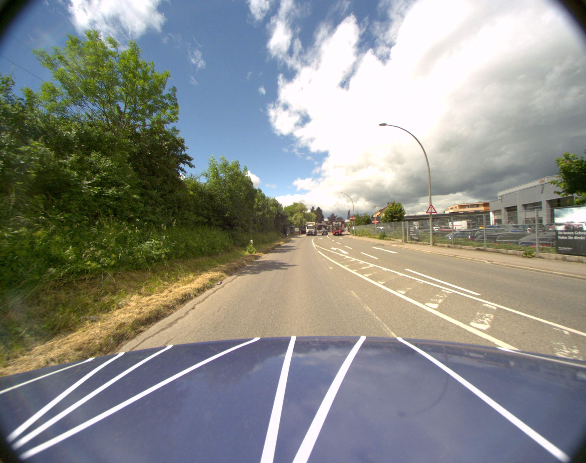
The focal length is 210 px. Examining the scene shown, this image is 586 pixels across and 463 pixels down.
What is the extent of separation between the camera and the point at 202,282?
21.4 feet

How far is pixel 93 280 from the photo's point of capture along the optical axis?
178 inches

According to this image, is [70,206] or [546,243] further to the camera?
[546,243]

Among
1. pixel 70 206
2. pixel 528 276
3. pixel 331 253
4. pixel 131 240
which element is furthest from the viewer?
pixel 331 253

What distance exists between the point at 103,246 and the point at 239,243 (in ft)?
34.9

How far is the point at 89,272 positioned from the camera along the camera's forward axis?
435 centimetres

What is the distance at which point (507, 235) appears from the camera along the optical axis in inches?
402

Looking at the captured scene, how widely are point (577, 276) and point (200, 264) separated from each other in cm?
1283

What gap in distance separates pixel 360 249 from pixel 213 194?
12.0 m

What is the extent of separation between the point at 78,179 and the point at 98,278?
3506 mm

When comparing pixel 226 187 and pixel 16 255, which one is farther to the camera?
pixel 226 187

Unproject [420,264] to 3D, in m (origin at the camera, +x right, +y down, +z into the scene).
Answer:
(5.80, 1.39, 9.47)

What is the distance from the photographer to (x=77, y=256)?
4.63m

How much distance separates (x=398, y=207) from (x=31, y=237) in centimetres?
3160

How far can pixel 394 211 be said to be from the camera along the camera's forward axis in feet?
93.7

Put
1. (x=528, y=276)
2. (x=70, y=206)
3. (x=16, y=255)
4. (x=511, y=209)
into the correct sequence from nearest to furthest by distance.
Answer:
(x=16, y=255) < (x=70, y=206) < (x=528, y=276) < (x=511, y=209)

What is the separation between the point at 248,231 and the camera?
2023 centimetres

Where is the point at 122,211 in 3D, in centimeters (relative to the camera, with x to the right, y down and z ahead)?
(-559, -73, 672)

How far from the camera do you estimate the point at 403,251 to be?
14537 mm

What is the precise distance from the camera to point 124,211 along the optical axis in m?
6.74

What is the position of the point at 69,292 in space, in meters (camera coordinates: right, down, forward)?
(-4.47, 1.17, 4.11)

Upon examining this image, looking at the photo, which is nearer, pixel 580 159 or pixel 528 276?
pixel 528 276

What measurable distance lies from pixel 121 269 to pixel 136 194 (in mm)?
3964
